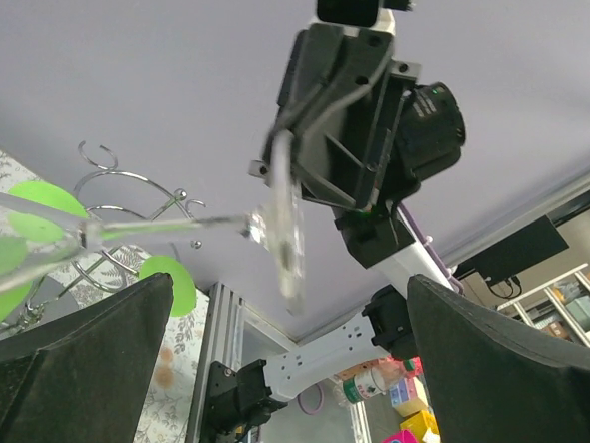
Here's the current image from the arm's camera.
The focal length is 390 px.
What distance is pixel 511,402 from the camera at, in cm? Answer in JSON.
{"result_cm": 7.7}
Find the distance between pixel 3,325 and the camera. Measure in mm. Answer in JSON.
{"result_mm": 487}
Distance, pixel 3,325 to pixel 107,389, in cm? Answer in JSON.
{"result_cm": 51.2}
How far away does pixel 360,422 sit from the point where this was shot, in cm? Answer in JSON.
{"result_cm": 106.4}
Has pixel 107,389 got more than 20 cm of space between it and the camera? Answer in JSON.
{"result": false}
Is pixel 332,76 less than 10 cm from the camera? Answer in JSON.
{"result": false}
